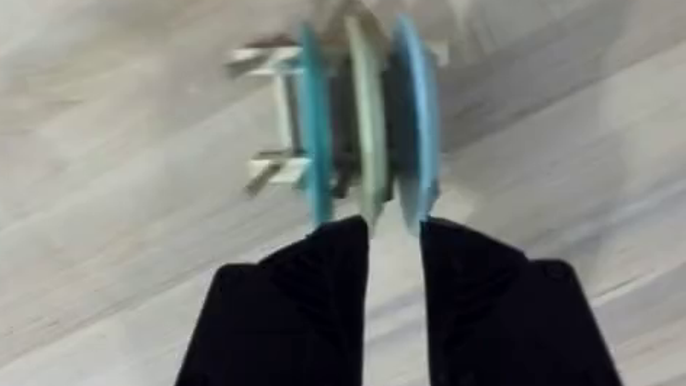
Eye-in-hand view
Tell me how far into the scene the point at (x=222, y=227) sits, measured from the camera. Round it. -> 37 centimeters
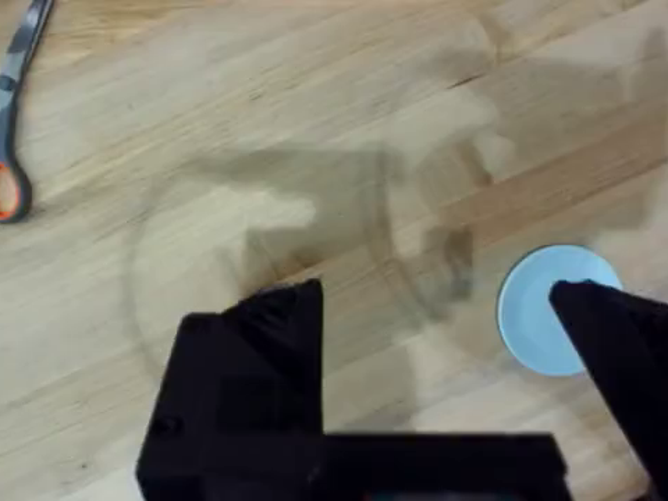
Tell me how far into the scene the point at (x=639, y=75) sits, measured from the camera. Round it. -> 45 centimeters
